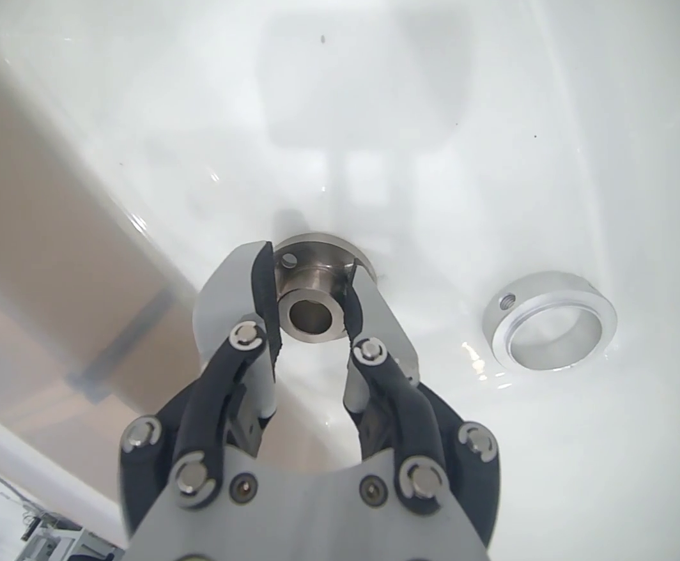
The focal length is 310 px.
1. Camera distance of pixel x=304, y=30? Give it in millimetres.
97 millimetres
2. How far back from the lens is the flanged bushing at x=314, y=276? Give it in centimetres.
13.1 centimetres
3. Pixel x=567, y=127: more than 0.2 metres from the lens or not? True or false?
false
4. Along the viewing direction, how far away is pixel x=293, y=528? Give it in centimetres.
5.2 centimetres
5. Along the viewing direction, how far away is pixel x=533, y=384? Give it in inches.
6.7 inches
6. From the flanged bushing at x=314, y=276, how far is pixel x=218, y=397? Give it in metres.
0.067 metres
